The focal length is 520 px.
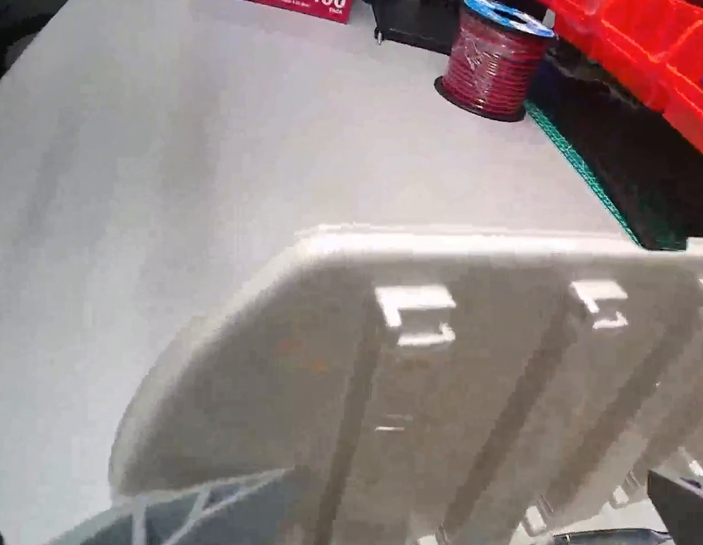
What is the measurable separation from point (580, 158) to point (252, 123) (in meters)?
0.295

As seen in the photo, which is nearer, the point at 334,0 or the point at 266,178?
the point at 266,178

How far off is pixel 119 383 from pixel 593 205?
1.187ft

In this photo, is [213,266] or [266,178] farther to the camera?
[266,178]

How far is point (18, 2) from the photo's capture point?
1.754 meters

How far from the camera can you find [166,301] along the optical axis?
24.5 cm

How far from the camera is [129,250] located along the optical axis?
0.267 meters

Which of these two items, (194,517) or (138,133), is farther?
(138,133)

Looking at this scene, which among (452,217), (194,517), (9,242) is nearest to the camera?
(194,517)

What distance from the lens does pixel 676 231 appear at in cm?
39.4

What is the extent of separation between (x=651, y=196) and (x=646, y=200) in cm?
1.1

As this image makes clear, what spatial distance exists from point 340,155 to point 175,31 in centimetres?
24.5

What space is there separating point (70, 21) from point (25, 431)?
0.445 meters

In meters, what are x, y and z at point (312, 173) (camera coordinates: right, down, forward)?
(-0.026, -0.064, 0.352)

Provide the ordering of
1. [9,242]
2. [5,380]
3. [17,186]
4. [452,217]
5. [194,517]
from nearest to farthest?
[194,517], [5,380], [9,242], [17,186], [452,217]

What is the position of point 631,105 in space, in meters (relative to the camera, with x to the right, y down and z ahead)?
(0.329, -0.211, 0.583)

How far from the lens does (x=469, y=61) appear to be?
0.485 m

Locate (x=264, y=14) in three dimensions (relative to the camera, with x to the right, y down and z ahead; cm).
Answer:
(-9.9, -27.9, 58.9)

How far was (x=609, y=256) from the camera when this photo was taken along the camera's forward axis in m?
0.099

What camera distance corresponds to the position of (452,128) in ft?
1.507

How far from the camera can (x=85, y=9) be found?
1.711 ft

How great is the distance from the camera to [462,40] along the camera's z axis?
0.487 m

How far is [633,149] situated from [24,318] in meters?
0.532
